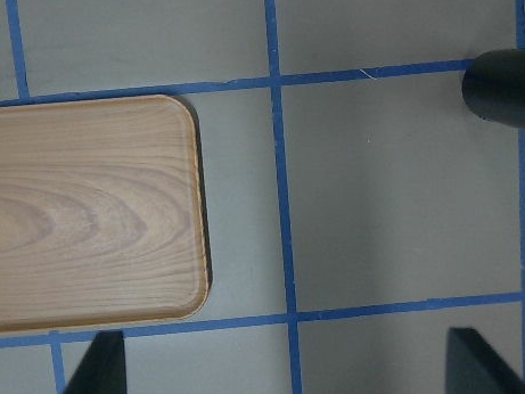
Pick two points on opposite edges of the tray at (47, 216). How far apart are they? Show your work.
True span ~ 22.5 cm
Edges: (32, 106), (49, 329)
Span in pixels = sqrt((49 - 32)**2 + (329 - 106)**2) = 224 px
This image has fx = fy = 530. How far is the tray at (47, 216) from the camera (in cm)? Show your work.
Depth = focal length * true span / span in pixels = 530 * 22.5 / 224 = 53.2 cm
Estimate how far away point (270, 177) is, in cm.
52.5
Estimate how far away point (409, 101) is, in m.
0.520
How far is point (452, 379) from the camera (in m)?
0.143
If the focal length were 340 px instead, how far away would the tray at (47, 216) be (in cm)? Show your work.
Depth = focal length * true span / span in pixels = 340 * 22.5 / 224 = 34.2 cm
